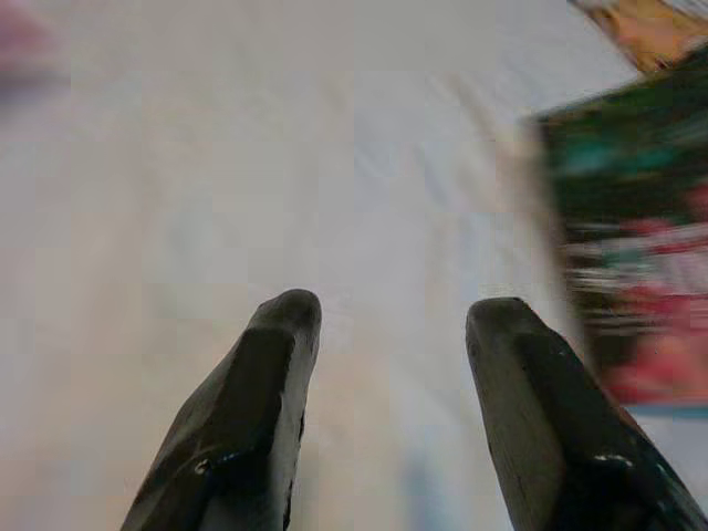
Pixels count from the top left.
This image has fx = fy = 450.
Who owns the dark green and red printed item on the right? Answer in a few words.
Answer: Can't tell from the photo.
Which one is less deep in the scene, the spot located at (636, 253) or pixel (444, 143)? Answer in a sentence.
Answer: From the camera's viewpoint, the closer of the spot located at (636, 253) and pixel (444, 143) is the spot located at (636, 253).
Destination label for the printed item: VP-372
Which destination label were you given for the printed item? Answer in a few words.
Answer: VP-372
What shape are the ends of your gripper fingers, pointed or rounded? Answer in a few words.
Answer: Rounded.
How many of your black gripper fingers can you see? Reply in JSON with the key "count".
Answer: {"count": 2}
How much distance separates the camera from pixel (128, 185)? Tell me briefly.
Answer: Along the camera's viewing axis, pixel (128, 185) is 25.7 cm out.
